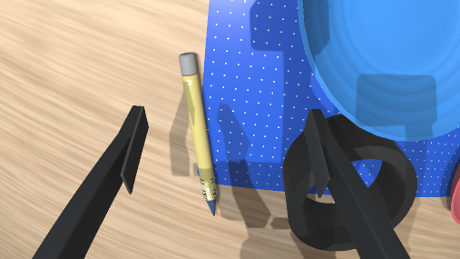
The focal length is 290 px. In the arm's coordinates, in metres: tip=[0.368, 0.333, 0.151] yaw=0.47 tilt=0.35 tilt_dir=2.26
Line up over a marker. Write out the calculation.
Marker: pixel (198, 126)
Spot straight below the gripper: (236, 69)
Gap right in the image ≈ -0.025 m
Gap up in the image ≈ -0.039 m
Image right, in the arm's axes = (cos(yaw), sin(yaw)) = (cos(0.47), sin(0.47)) = (0.892, 0.453)
Image up, in the arm's axes = (-sin(yaw), cos(yaw)) = (-0.453, 0.892)
Move = gap right * image right + gap up * image up = -0.025 * (0.892, 0.453) + (-0.039) * (-0.453, 0.892) = (-0.005, -0.046) m
New position = tip + move = (0.368, 0.333) + (-0.005, -0.046) = (0.363, 0.287) m
Length of the move = sqrt((-0.005)^2 + (-0.046)^2) = 0.046 m
Already lined up (within 0.02 m)? 0.046 >= 0.02, so no
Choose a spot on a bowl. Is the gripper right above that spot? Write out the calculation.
Bowl: pixel (407, 7)
Spot straight below the gripper: (236, 69)
Gap right in the image ≈ 0.117 m
Gap up in the image ≈ 0.054 m
Image right, in the arm's axes = (cos(yaw), sin(yaw)) = (cos(0.47), sin(0.47)) = (0.892, 0.453)
Image up, in the arm's axes = (-sin(yaw), cos(yaw)) = (-0.453, 0.892)
Move = gap right * image right + gap up * image up = 0.117 * (0.892, 0.453) + 0.054 * (-0.453, 0.892) = (0.080, 0.101) m
New position = tip + move = (0.368, 0.333) + (0.080, 0.101) = (0.448, 0.434) m
Length of the move = sqrt(0.080^2 + 0.101^2) = 0.129 m
Lined up (within 0.02 m)? 0.129 >= 0.02, so no
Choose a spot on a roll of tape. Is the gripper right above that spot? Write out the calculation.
Roll of tape: pixel (326, 215)
Spot straight below the gripper: (236, 69)
Gap right in the image ≈ 0.079 m
Gap up in the image ≈ -0.112 m
Image right, in the arm's axes = (cos(yaw), sin(yaw)) = (cos(0.47), sin(0.47)) = (0.892, 0.453)
Image up, in the arm's axes = (-sin(yaw), cos(yaw)) = (-0.453, 0.892)
Move = gap right * image right + gap up * image up = 0.079 * (0.892, 0.453) + (-0.112) * (-0.453, 0.892) = (0.121, -0.064) m
New position = tip + move = (0.368, 0.333) + (0.121, -0.064) = (0.489, 0.269) m
Length of the move = sqrt(0.121^2 + (-0.064)^2) = 0.137 m
Lined up (within 0.02 m)? 0.137 >= 0.02, so no
